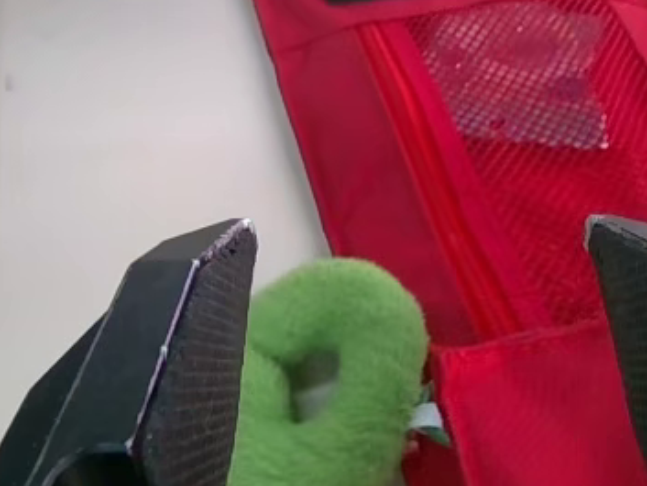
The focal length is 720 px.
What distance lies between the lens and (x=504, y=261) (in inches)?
8.86

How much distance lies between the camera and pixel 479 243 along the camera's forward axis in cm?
22.8

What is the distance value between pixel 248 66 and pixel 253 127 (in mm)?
34

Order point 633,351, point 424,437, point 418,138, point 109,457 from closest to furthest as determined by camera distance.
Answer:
1. point 109,457
2. point 633,351
3. point 424,437
4. point 418,138

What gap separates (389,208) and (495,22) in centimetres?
11.8

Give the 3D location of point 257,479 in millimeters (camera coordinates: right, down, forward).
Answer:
(-16, 59, 182)

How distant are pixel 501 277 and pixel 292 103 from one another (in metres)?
0.11

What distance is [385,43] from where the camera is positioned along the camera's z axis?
0.949 feet

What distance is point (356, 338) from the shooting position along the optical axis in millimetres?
198

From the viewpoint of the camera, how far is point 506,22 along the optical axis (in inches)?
12.00

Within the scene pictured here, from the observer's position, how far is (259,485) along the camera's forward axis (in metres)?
0.18

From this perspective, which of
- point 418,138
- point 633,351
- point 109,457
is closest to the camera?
point 109,457

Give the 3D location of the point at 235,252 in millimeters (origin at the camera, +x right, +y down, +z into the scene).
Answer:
(-12, 1, 95)

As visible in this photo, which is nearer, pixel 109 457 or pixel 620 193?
pixel 109 457

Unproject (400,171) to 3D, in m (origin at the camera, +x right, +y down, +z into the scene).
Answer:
(0.027, -0.025, 0.246)

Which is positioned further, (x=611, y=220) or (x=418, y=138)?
(x=418, y=138)

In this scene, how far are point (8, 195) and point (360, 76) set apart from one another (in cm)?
13.6

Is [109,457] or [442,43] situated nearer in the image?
[109,457]

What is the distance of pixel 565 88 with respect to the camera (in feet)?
0.93

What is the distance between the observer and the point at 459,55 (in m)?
0.29

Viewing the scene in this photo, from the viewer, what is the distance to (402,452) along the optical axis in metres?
0.18

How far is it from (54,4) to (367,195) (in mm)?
168

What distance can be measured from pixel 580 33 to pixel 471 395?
0.680ft
